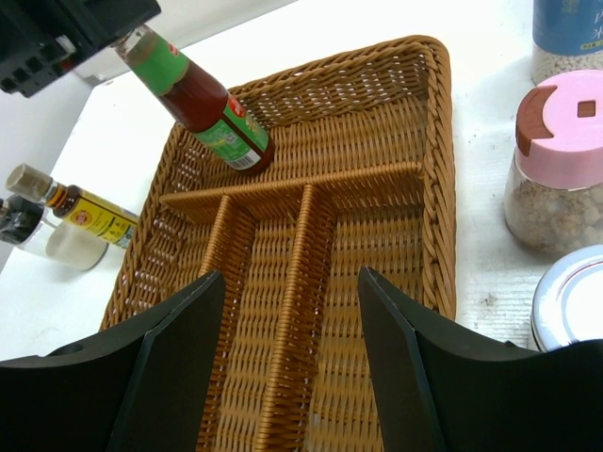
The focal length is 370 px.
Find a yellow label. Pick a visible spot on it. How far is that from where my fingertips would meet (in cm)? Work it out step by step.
Where the fingertips would meet: pixel (290, 277), depth ≈ 14.9 cm
Yellow label: pixel (104, 218), depth ≈ 38.8 cm
Ahead = object depth − fingertip depth = 38.8 − 14.9 = 23.9 cm
Right of the fingertips ≈ -20.5 cm
Down from the fingertips ≈ -3.0 cm
Total distance = √(ahead² + right² + down²) = √(23.9² + (-20.5)² + (-3.0)²) = 31.6 cm
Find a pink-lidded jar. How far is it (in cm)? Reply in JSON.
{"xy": [553, 193], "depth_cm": 18.6}
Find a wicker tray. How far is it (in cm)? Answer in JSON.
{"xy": [354, 193], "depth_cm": 29.0}
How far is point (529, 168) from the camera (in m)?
0.181
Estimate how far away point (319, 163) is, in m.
0.359
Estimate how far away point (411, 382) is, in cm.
7.7
